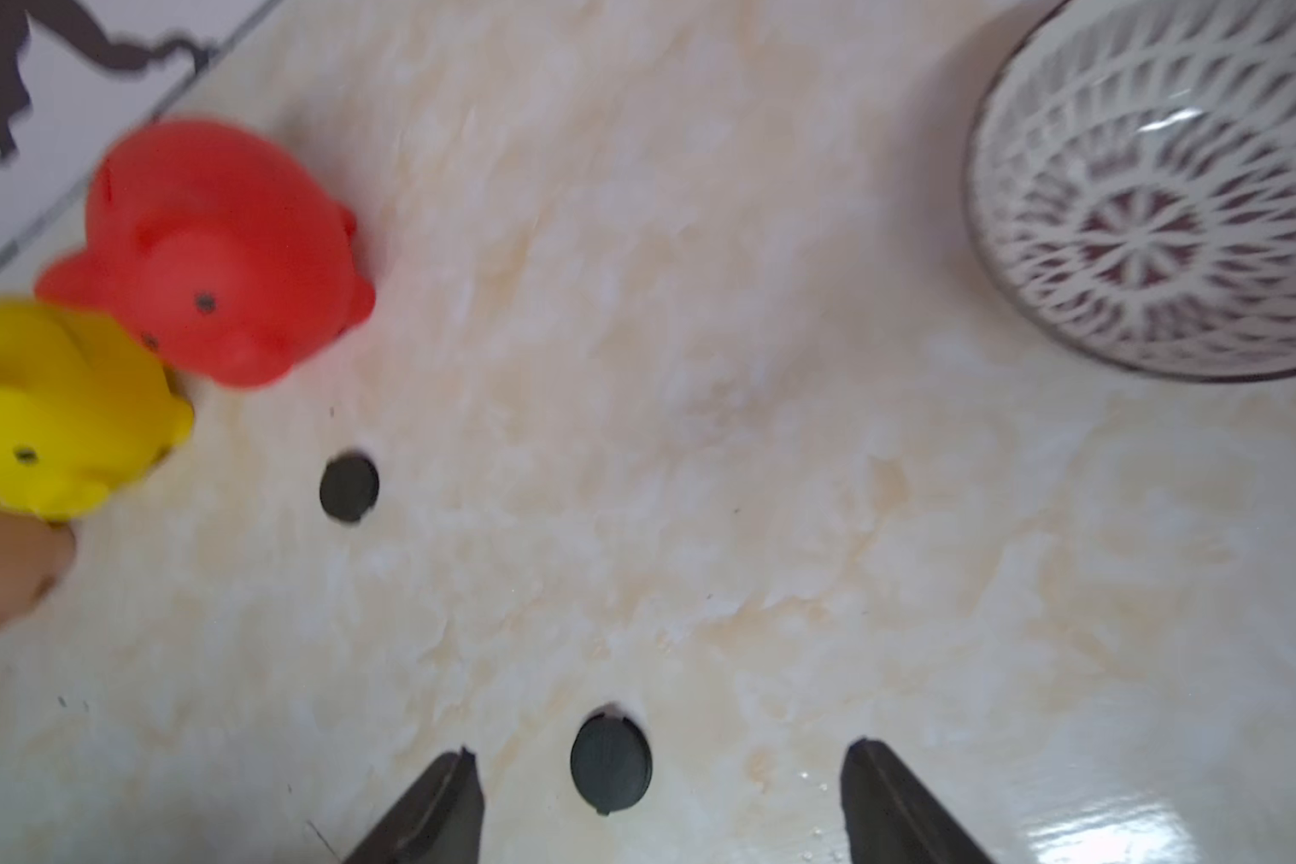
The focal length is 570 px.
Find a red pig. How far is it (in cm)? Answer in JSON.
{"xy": [218, 262], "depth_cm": 24.7}
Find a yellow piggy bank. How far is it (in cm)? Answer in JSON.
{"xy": [47, 412], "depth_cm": 29.2}
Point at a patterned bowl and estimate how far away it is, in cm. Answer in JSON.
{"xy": [1238, 159], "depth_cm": 18.1}
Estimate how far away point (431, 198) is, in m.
0.325
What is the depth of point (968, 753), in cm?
20.4
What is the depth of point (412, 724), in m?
0.282
